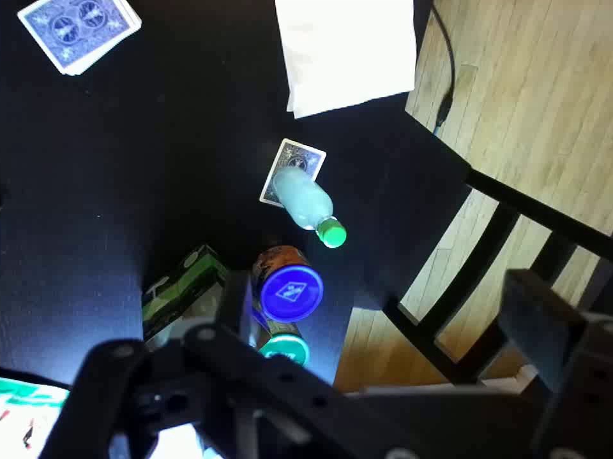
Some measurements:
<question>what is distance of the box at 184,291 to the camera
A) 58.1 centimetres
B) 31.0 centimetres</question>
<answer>A</answer>
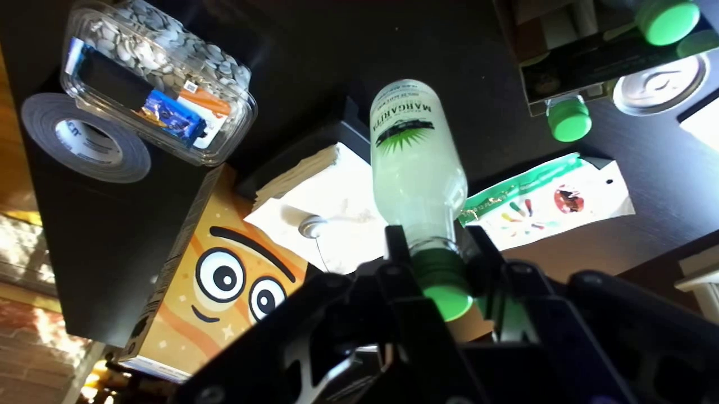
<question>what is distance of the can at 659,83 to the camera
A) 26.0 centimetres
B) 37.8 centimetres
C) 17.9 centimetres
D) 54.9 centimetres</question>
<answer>A</answer>
